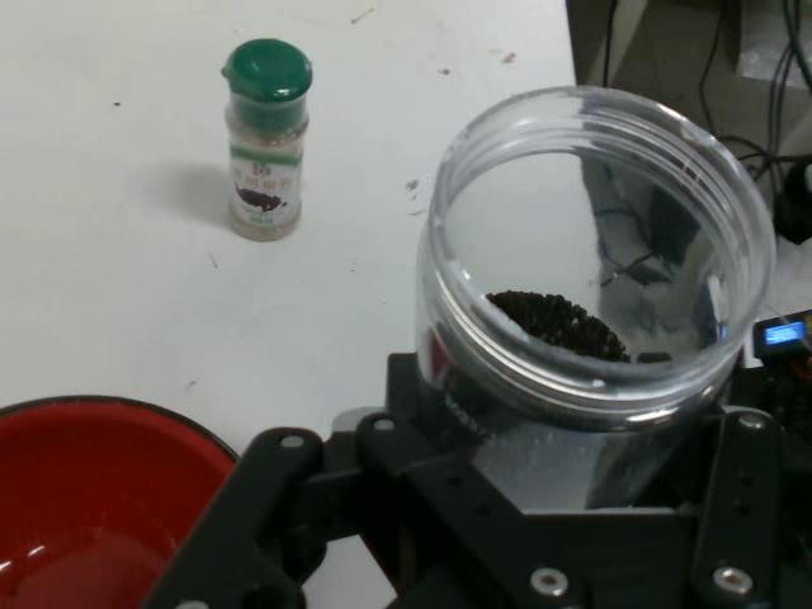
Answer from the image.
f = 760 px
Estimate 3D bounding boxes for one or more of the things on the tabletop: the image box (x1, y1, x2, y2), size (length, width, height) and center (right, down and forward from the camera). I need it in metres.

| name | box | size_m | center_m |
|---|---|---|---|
| green-capped spice bottle | [222, 39, 312, 241] | [0.036, 0.035, 0.104] | [-0.066, -0.072, 0.370] |

